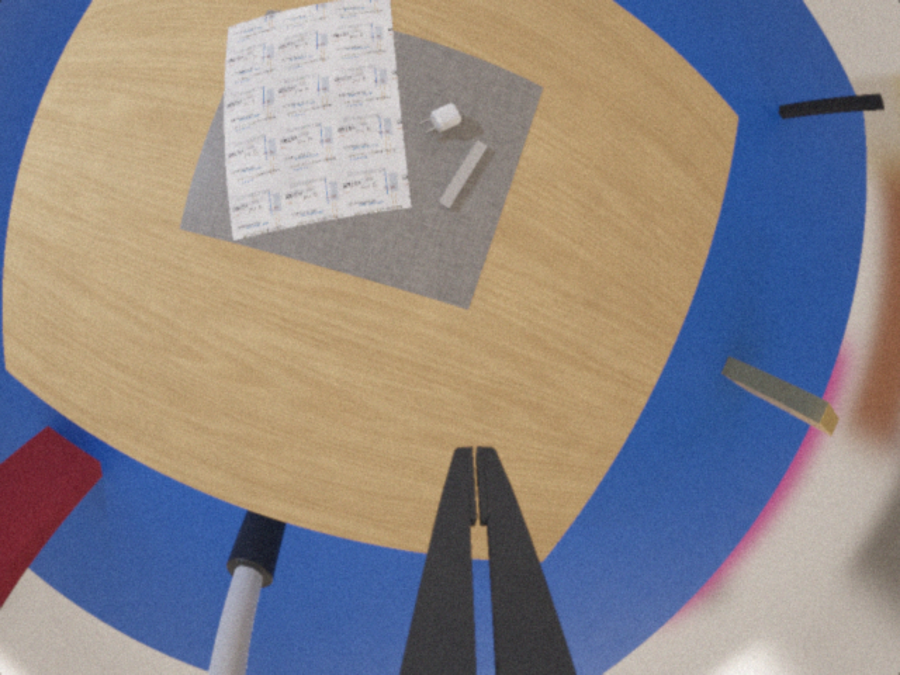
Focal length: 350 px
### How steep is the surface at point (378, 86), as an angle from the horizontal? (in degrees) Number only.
0

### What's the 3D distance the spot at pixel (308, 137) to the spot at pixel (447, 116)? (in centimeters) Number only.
16

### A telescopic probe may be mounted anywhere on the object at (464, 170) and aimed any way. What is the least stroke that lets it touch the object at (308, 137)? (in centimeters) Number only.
3

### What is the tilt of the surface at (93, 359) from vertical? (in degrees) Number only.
90

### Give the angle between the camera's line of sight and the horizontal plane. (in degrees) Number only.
71

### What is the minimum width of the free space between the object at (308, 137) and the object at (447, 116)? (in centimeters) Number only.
2

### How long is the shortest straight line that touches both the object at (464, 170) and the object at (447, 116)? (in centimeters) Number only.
3

